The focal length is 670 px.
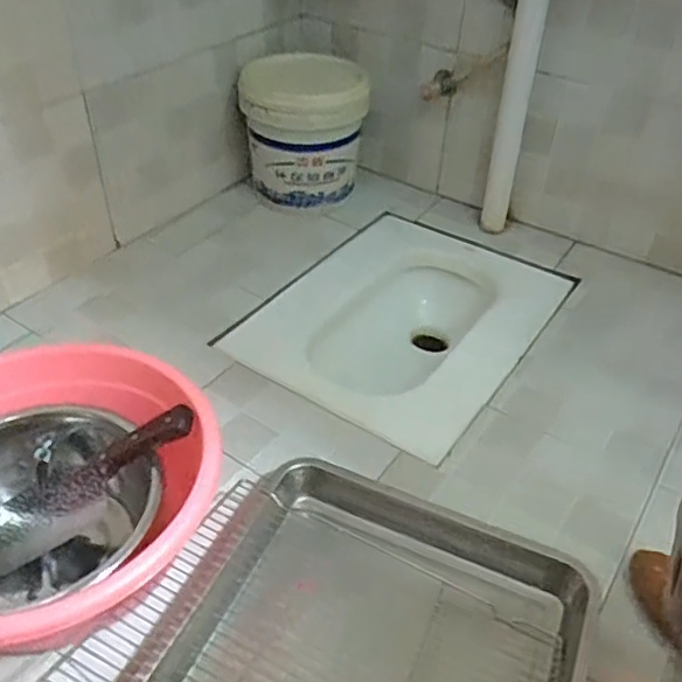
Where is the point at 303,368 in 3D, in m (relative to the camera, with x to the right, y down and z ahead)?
(-0.062, 0.045, 1.095)

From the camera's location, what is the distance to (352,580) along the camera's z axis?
0.754 metres

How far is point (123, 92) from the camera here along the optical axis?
1247 millimetres

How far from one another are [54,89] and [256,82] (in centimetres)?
51.1

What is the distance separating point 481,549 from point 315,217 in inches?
31.92

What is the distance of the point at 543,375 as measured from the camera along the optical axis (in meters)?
1.056

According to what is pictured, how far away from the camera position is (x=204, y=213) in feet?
4.442

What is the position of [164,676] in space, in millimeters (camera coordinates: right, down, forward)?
(-177, 335, 671)

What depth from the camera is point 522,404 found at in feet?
3.286

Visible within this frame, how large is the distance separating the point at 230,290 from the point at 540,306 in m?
0.566

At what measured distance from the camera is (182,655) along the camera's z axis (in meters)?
0.690

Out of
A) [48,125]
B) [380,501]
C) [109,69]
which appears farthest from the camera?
[109,69]

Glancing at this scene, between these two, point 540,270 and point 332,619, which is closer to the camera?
point 332,619

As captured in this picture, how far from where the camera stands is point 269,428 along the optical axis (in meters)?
0.946

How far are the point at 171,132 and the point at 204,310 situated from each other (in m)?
0.416

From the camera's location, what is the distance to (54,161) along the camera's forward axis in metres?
1.082

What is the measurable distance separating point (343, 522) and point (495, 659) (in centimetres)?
22.3

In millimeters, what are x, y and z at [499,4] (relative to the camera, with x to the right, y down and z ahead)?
(283, -602, 1201)

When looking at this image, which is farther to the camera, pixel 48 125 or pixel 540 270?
pixel 540 270

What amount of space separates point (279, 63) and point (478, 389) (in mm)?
801

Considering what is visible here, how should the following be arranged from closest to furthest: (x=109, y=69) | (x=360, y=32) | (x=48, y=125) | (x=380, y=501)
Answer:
(x=380, y=501) < (x=48, y=125) < (x=109, y=69) < (x=360, y=32)

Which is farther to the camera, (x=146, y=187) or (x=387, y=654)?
(x=146, y=187)

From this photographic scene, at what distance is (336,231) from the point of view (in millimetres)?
1402
